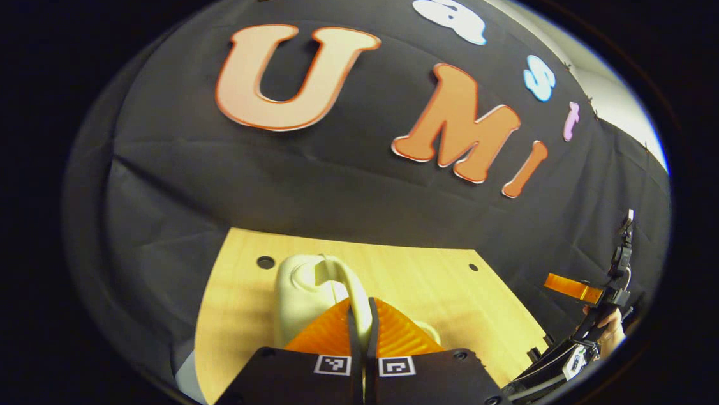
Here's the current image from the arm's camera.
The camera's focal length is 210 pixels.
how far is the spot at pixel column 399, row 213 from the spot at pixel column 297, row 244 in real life It's about 33.5 centimeters.
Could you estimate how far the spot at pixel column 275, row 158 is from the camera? It's 45.0 centimeters away.
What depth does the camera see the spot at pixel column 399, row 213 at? It's roughly 59.9 centimeters from the lens.
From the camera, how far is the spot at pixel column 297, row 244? It's 61.4 centimeters away.
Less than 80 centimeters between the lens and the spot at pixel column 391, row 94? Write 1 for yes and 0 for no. 1
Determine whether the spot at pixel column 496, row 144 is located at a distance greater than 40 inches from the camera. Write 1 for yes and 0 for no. 0
